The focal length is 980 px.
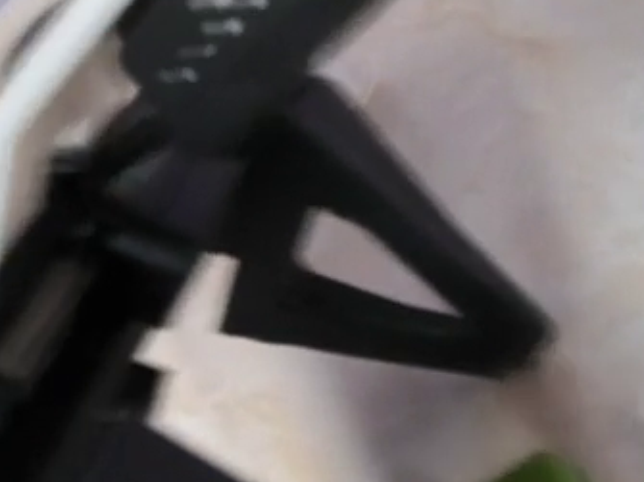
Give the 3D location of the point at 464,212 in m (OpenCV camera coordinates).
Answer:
(0.038, -0.008, 0.263)

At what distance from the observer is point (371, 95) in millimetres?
315

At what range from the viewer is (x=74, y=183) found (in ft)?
0.544

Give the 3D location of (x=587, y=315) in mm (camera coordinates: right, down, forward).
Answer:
(61, 17, 222)

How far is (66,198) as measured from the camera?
0.536 ft

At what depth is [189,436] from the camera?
280 mm

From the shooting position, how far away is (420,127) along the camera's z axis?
0.957 feet

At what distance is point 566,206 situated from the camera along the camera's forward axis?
24.3 cm

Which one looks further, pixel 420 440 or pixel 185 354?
pixel 185 354

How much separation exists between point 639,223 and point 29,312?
144mm

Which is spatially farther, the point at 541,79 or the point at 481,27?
the point at 481,27

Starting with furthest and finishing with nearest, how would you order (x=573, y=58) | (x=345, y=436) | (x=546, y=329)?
(x=573, y=58)
(x=345, y=436)
(x=546, y=329)

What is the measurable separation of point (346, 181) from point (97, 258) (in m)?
0.061

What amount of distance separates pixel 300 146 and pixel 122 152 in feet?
0.140

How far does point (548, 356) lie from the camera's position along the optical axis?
0.728 feet

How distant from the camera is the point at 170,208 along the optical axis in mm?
169

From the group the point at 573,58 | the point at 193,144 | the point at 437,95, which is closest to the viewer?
the point at 193,144

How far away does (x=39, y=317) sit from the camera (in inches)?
5.79

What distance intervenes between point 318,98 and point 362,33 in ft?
0.460

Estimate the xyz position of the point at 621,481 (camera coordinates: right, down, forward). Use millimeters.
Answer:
(62, 49, 194)

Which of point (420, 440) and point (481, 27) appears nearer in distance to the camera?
point (420, 440)

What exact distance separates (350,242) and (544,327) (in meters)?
0.083

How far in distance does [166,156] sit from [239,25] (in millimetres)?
64
